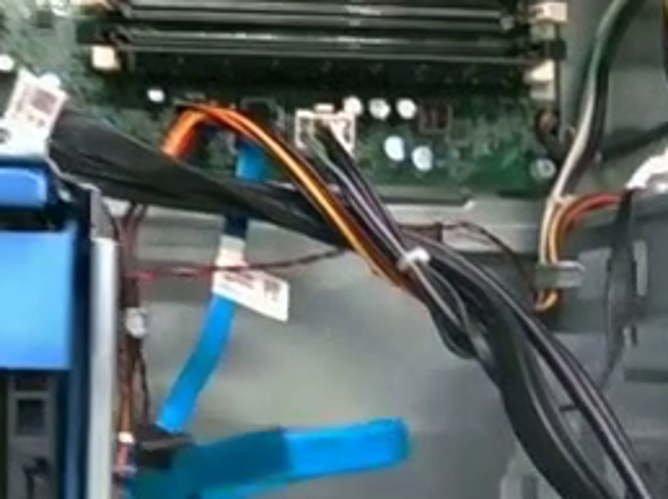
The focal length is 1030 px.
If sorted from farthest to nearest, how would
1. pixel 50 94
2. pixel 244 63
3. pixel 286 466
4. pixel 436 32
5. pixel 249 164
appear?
1. pixel 436 32
2. pixel 244 63
3. pixel 249 164
4. pixel 50 94
5. pixel 286 466

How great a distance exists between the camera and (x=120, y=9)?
328 mm

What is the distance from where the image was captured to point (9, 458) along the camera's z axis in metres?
0.195

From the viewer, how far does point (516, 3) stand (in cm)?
34.9

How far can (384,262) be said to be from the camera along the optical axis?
0.966ft

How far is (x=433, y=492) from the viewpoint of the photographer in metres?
0.365

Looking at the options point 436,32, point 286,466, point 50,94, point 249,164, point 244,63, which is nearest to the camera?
point 286,466

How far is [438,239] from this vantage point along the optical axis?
14.21 inches

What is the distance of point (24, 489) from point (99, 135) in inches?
4.23

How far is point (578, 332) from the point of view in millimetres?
324

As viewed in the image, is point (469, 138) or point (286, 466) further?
point (469, 138)

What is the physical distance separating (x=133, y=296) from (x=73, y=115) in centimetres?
5.2

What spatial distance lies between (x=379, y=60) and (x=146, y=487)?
0.514 ft

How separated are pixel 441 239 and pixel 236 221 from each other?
0.089m

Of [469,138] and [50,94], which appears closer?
[50,94]

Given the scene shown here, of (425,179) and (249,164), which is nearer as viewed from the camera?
(249,164)

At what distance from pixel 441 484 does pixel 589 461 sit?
124mm

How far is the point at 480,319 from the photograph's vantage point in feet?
0.960

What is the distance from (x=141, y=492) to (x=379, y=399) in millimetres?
130

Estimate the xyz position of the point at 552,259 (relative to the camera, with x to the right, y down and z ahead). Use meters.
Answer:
(0.068, 0.003, 0.336)

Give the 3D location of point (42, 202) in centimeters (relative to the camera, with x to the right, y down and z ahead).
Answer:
(-5.7, -0.9, 19.5)

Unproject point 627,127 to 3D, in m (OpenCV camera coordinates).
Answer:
(0.101, -0.042, 0.378)

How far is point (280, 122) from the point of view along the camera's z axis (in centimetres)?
33.1
